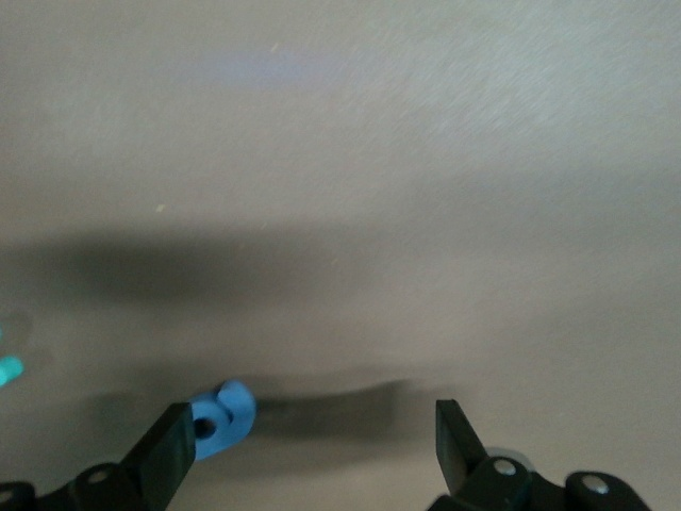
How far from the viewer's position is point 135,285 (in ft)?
0.529

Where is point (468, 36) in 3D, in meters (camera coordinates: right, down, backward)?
(0.045, -0.078, -0.145)

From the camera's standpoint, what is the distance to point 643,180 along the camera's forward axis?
0.157 metres

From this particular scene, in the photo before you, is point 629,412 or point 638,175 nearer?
point 638,175

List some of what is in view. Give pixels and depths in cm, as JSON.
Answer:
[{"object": "small blue letter", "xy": [220, 417], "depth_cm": 16.5}]

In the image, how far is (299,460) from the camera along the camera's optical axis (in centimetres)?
17.8

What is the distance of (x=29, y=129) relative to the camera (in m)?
0.148

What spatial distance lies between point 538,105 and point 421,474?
0.523 feet

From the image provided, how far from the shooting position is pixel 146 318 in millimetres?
164

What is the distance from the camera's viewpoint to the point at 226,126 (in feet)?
0.491

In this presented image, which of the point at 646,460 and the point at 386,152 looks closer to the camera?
the point at 386,152

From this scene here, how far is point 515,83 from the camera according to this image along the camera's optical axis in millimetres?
149

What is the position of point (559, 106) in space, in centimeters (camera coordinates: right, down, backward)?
(8.0, -5.5, -15.1)

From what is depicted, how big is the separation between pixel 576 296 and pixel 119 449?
0.202 metres

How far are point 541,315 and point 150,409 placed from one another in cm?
16.7

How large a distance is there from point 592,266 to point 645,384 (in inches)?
2.36

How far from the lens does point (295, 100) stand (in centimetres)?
14.9
